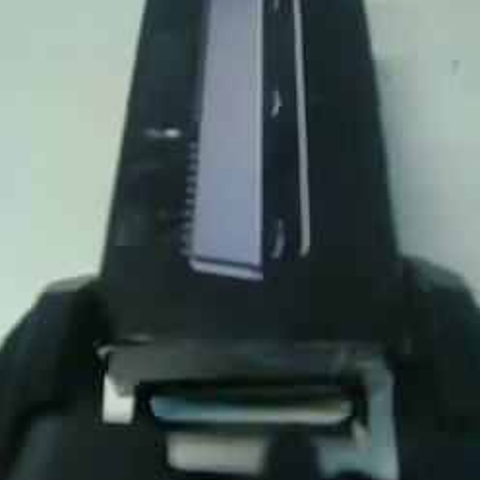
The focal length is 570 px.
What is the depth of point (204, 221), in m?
0.109
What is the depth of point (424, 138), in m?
0.167
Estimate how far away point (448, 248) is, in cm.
15.4
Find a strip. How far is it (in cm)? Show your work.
Position in the image: (233, 128)
Opposite edges: (198, 124), (262, 127)
Span in the image = sqrt((262 - 198)^2 + (127 - 124)^2) = 64 px
Actual span ≈ 1.4 cm
Depth = focal length * actual span / span in the image = 570 * 1.4 / 64 = 12.5 cm
